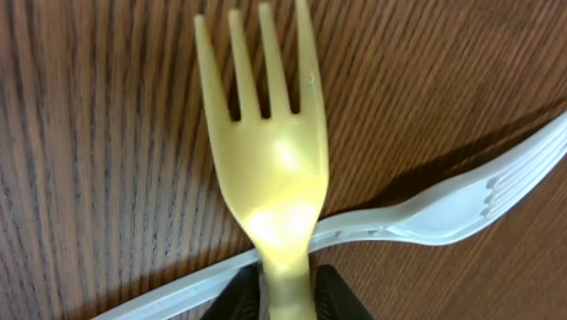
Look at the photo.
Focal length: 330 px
How far away from the viewer does point (527, 304) sit (mm)? Leave out the unit.
Answer: 148
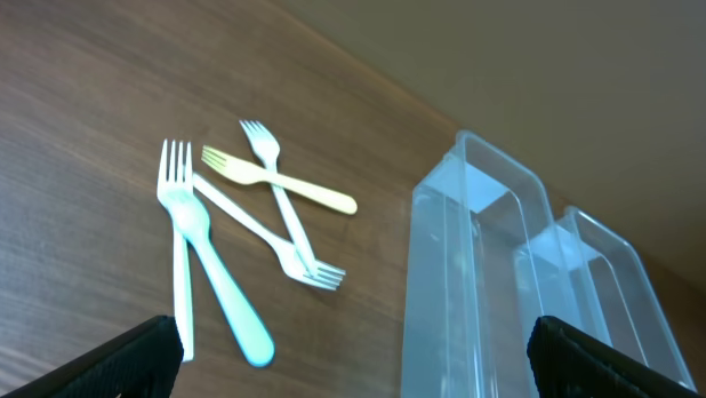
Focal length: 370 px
How far away from the viewer does point (241, 77) sit (mm)? Leave out the unit.
Answer: 419
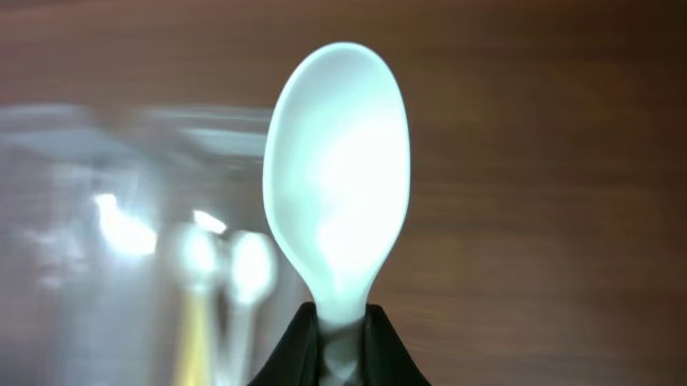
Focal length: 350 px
How far away from the viewer does point (86, 189) sit (mm)? Leave out the unit.
Answer: 350
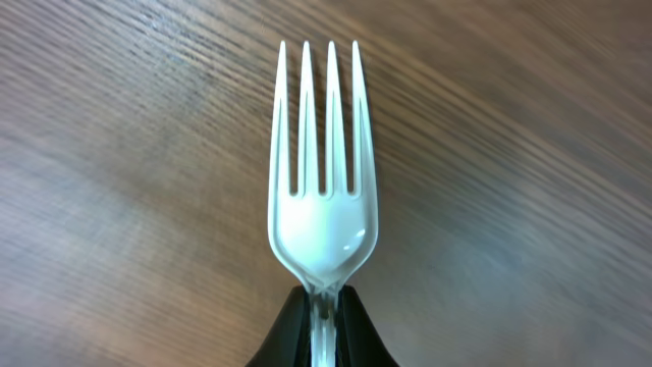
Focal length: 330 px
How far away from the viewer does point (601, 318) sit (mm)? Leave out the unit.
Answer: 128
